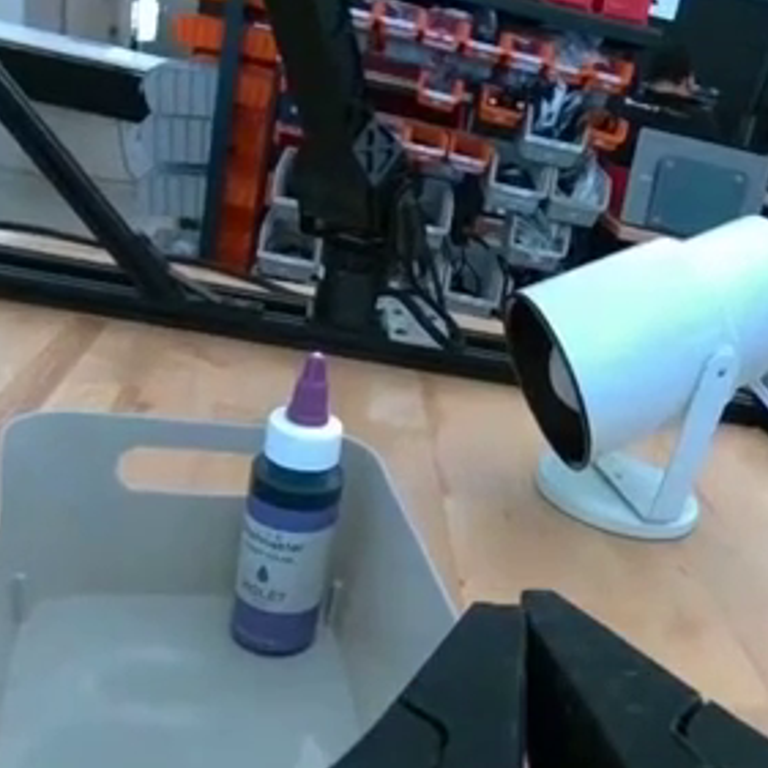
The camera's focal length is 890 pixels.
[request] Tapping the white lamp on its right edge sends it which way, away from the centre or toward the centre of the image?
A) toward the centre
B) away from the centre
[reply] A) toward the centre
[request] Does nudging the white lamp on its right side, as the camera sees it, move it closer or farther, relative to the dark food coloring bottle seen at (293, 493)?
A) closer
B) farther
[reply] A) closer
